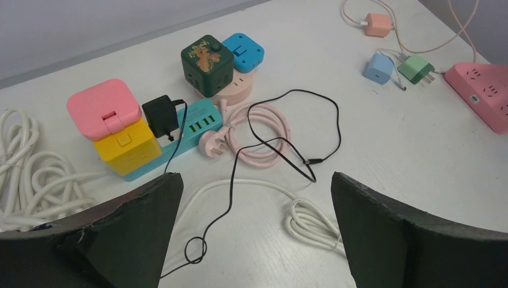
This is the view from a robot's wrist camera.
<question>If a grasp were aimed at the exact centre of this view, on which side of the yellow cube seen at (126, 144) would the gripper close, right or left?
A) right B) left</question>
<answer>A</answer>
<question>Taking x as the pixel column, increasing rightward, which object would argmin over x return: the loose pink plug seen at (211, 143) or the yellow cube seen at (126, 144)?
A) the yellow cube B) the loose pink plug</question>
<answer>A</answer>
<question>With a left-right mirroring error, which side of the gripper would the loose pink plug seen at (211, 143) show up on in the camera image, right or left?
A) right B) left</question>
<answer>A</answer>
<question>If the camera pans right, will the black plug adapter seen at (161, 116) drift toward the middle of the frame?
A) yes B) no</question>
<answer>B</answer>
